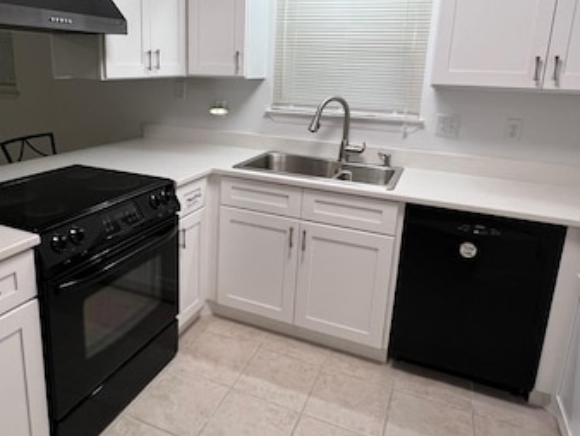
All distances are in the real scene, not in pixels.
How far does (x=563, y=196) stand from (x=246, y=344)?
67.7 inches

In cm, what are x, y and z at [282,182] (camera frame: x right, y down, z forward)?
(-5, -19, 226)

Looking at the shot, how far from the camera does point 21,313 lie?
135 cm

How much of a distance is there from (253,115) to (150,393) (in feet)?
5.66

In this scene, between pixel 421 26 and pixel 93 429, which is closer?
pixel 93 429

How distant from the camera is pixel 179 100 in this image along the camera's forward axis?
2.99m

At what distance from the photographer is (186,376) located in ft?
7.20

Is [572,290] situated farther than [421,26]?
No

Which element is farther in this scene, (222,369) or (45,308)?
(222,369)

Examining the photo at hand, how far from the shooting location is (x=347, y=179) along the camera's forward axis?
8.57 ft

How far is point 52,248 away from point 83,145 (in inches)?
87.2

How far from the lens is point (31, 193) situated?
5.66 feet

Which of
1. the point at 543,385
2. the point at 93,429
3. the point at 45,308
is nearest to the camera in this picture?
the point at 45,308

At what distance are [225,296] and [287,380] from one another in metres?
0.59

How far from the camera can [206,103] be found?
2950 mm

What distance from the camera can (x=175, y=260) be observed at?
7.04 feet

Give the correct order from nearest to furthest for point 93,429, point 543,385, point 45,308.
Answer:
point 45,308 → point 93,429 → point 543,385

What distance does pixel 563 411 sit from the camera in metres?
2.05

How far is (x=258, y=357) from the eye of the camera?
2.38 m

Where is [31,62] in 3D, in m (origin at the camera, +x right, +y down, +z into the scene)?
(-2.08, -1.25, 3.23)

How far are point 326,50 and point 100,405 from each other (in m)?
2.20

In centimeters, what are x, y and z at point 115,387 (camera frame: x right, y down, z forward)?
(-73, 68, 185)

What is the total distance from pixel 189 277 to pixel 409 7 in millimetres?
1922
